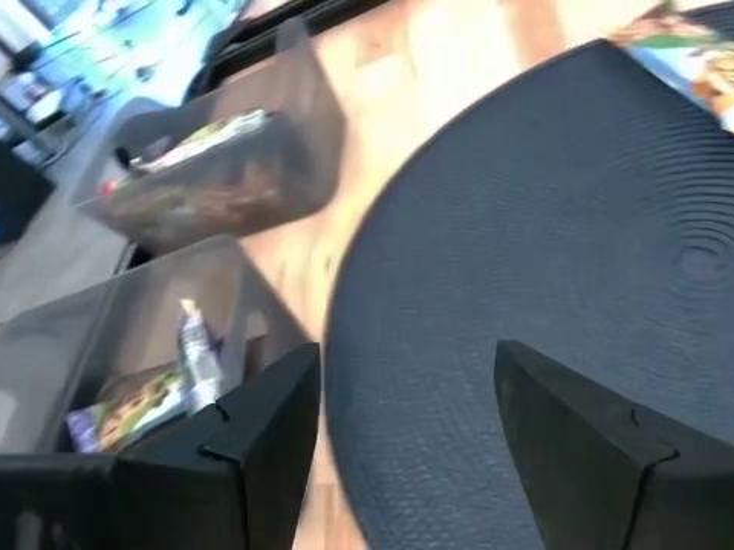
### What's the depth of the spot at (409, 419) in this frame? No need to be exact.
Looks like 24cm.

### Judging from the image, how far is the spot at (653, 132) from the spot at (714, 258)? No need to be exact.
Looks like 9cm.

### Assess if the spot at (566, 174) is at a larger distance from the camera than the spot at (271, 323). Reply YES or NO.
YES

